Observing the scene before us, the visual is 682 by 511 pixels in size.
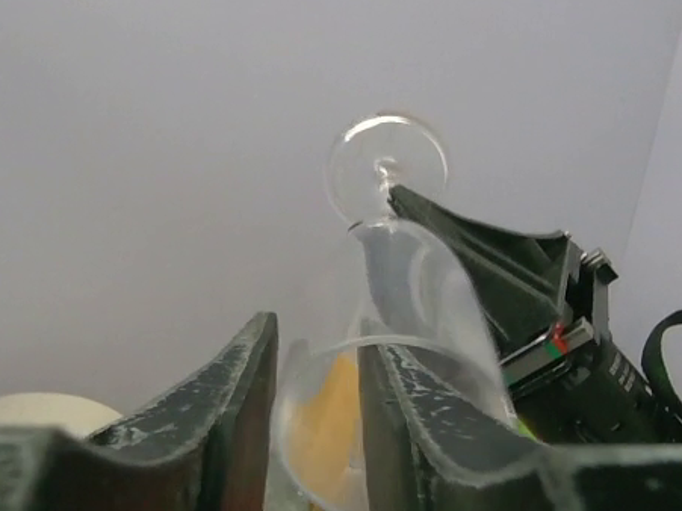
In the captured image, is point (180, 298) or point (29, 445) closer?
point (29, 445)

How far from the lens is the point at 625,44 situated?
2.811 feet

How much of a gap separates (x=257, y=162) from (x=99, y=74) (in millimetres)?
195

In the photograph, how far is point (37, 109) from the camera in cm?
56.2

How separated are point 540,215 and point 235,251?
1.609ft

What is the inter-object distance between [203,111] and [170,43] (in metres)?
0.08

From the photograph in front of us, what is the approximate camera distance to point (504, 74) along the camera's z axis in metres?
0.79

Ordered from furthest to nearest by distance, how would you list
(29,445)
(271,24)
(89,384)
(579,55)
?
(579,55), (89,384), (271,24), (29,445)

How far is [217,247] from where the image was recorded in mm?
709

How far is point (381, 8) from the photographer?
2.218 feet

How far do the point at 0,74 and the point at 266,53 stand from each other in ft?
0.86

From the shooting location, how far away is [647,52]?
883 mm

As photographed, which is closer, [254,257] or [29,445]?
[29,445]

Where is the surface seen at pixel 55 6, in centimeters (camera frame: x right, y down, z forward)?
(-26.4, -23.0, 53.4)

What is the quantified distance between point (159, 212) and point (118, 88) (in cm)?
14.1

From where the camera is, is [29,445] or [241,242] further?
[241,242]

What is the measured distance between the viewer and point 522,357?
237 millimetres

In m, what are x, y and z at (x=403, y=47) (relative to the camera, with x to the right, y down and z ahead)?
(0.074, -0.249, 0.709)

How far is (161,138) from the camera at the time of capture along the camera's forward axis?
0.63 m

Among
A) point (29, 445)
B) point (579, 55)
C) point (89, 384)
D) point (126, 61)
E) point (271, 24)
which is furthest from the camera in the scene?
point (579, 55)

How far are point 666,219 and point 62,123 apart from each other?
0.90 meters

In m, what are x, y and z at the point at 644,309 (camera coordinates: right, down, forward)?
(0.524, 0.093, 1.033)

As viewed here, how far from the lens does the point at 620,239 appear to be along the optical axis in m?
1.04
